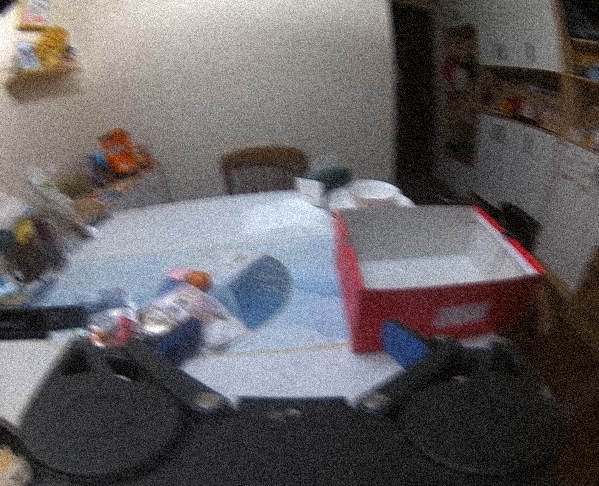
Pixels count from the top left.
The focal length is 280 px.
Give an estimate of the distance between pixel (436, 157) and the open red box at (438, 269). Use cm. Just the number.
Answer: 298.3
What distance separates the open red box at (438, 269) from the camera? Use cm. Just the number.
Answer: 46.7
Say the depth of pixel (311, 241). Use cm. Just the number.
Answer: 58.7
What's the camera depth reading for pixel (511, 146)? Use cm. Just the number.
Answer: 159.6
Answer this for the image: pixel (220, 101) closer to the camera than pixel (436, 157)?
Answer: Yes.
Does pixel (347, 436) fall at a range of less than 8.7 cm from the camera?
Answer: Yes.
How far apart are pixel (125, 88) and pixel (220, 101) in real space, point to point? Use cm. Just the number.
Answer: 57.2
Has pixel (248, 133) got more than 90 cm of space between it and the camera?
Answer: Yes.
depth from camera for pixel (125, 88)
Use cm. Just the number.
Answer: 111.3
